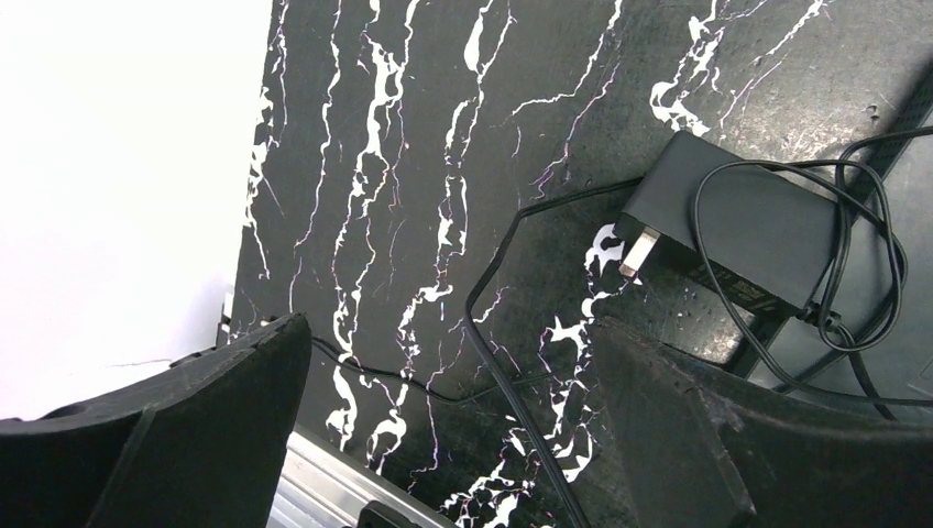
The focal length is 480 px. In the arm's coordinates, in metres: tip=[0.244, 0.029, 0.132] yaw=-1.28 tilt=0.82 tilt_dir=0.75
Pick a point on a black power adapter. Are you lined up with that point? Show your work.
Black power adapter: pixel (769, 220)
Going straight down, the gripper lands at: (548, 270)
Offset right in the picture: about 0.094 m
Offset up in the picture: about 0.030 m
Picture right, in the arm's axes = (cos(yaw), sin(yaw)) = (cos(-1.28), sin(-1.28)) = (0.287, -0.958)
Picture up, in the arm's axes = (-sin(yaw), cos(yaw)) = (0.958, 0.287)
Move = offset right * picture right + offset up * picture up = 0.094 * (0.287, -0.958) + 0.030 * (0.958, 0.287) = (0.056, -0.081) m
New position = tip + move = (0.244, 0.029) + (0.056, -0.081) = (0.300, -0.052) m
Distance to move = sqrt(0.056^2 + (-0.081)^2) = 0.098 m
Lined up (within 0.02 m)? 0.098 >= 0.02, so no
